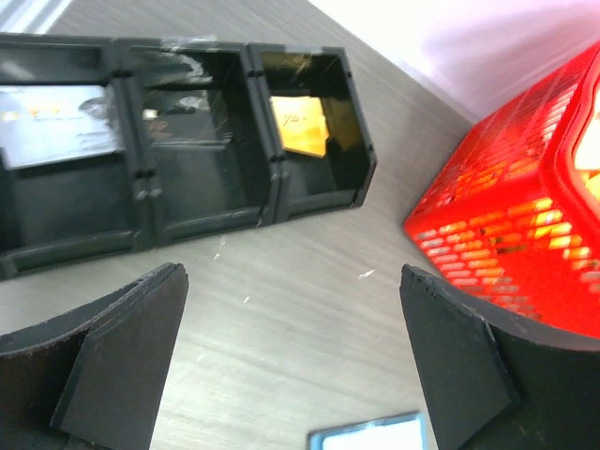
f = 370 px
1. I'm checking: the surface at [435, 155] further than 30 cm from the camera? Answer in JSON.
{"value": true}
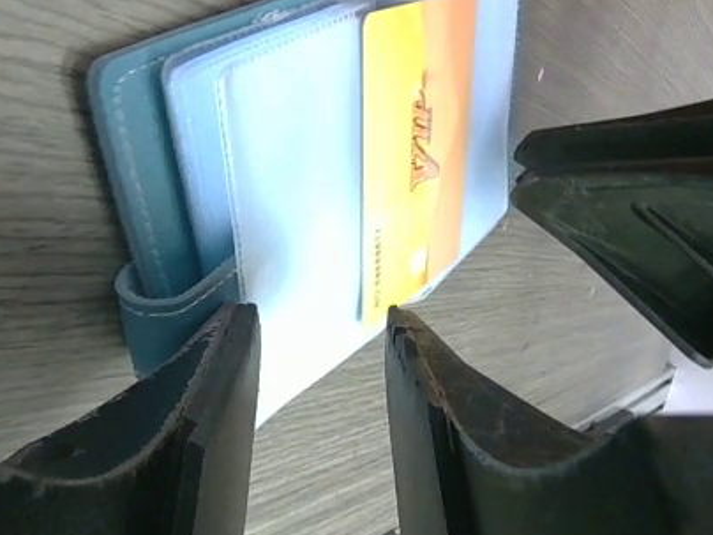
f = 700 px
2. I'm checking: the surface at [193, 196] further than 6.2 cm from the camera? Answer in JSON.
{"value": true}
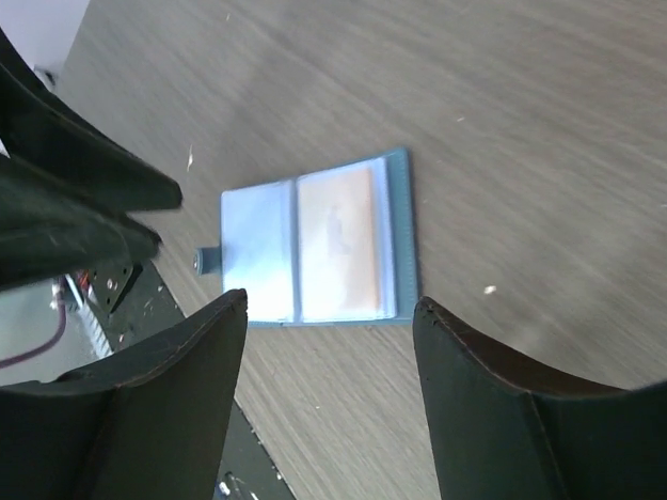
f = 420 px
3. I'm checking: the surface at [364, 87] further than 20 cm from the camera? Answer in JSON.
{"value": true}
